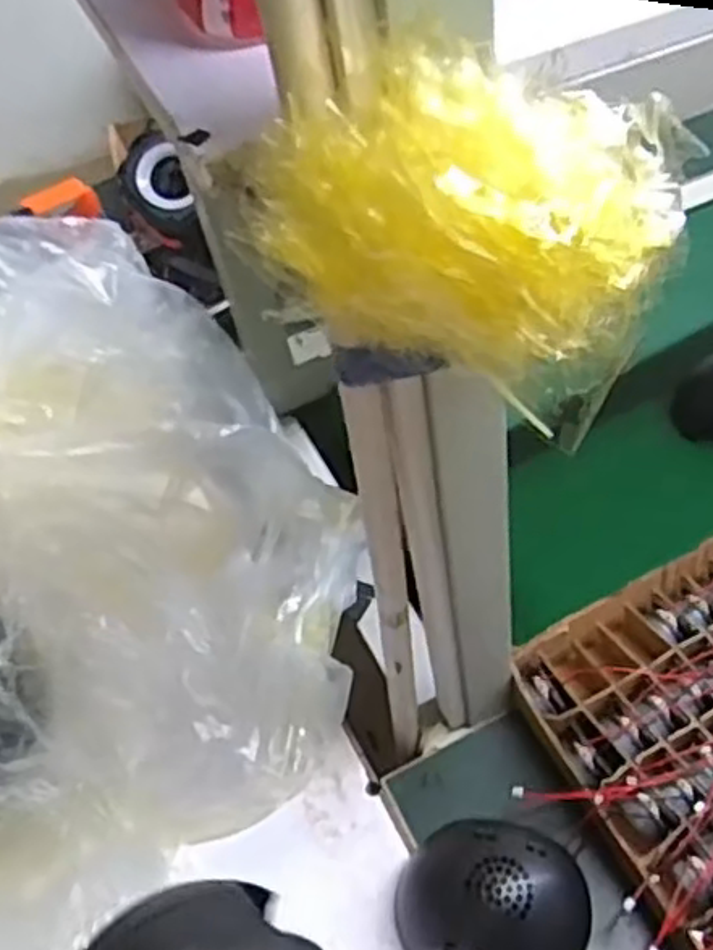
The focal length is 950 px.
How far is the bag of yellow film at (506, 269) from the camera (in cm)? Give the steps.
Edge pixels: (268, 130), (649, 310)
Real size: about 14.2 cm
Size in the image = sqrt((649 - 268)^2 + (310 - 130)^2) = 421 px
Distance = focal length * real size / size in the image = 950 * 14.2 / 421 = 32.0 cm
